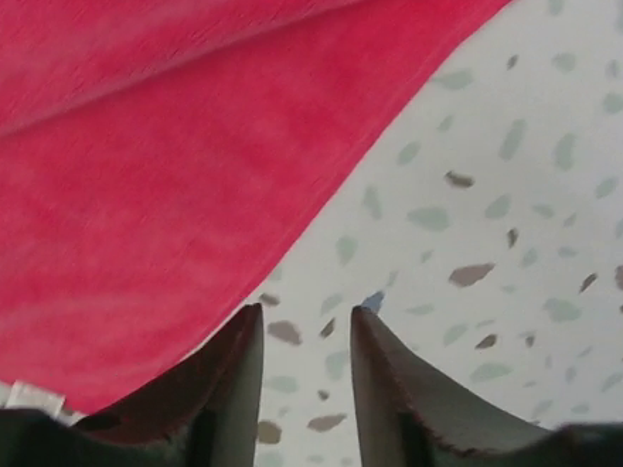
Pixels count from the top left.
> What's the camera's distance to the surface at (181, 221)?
24.2 cm
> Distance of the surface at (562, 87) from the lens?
23.6 cm
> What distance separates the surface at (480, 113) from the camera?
23.7 cm
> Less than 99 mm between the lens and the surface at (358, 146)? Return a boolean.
False
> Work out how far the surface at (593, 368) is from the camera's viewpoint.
32.7 cm
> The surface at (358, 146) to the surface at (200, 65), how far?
7.2 cm
